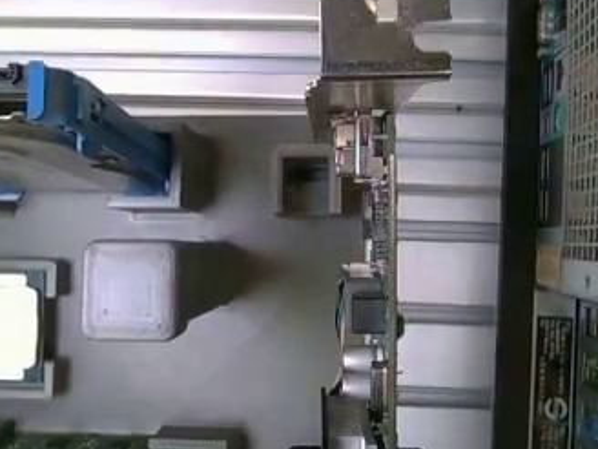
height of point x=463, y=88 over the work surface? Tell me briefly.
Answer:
Its height is 0 millimeters.
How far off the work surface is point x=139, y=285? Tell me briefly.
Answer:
It's 149 millimeters up.
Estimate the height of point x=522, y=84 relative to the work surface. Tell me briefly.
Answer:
It's 18 millimeters up.
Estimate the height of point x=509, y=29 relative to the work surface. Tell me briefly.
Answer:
It's 16 millimeters up.
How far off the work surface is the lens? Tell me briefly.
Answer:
The camera is at 347 millimeters.
